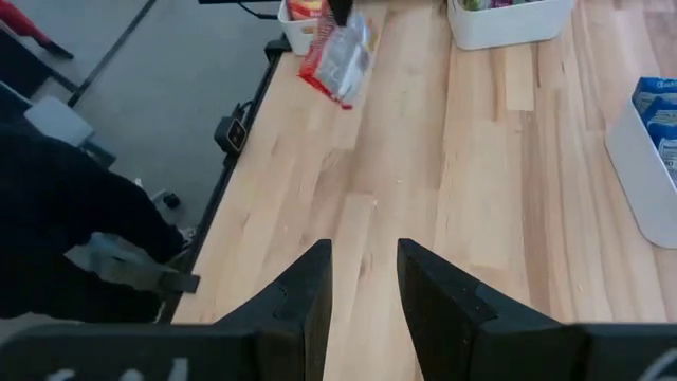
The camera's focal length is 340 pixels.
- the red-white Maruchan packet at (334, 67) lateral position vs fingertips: Left: 12 millimeters
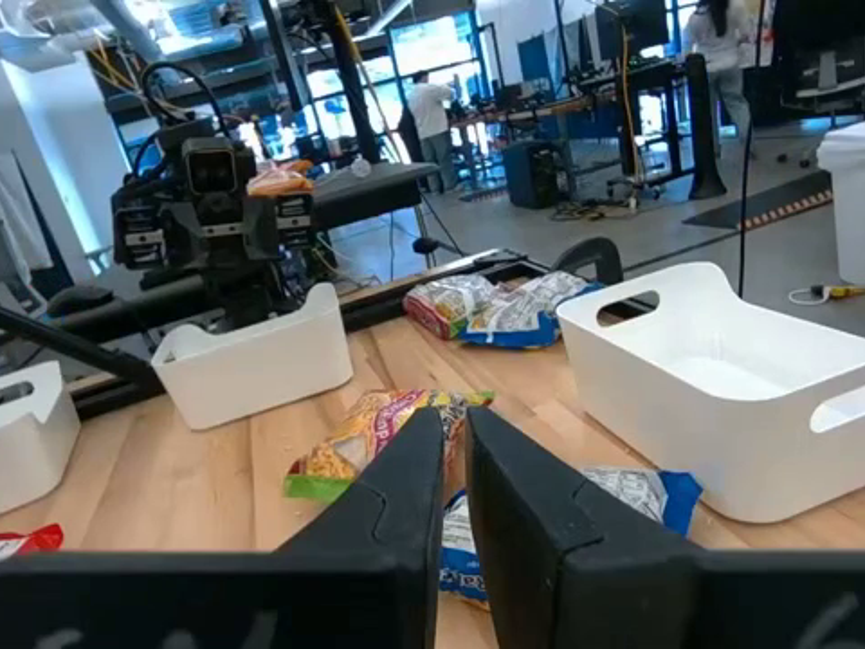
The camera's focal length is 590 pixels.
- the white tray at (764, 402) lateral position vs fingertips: Right: 166 millimeters
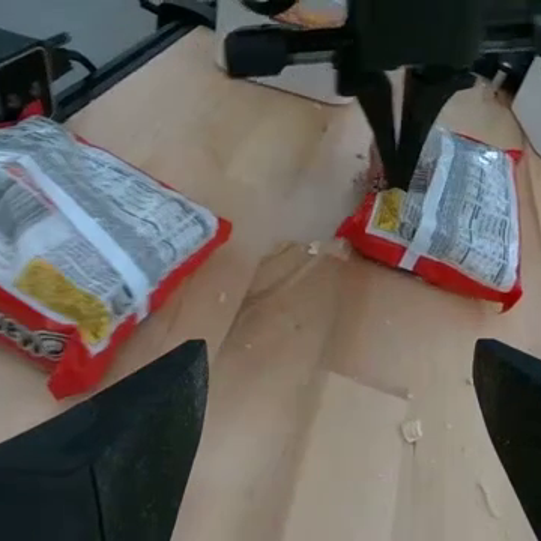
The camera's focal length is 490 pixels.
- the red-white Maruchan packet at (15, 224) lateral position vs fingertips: Left: 120 millimeters
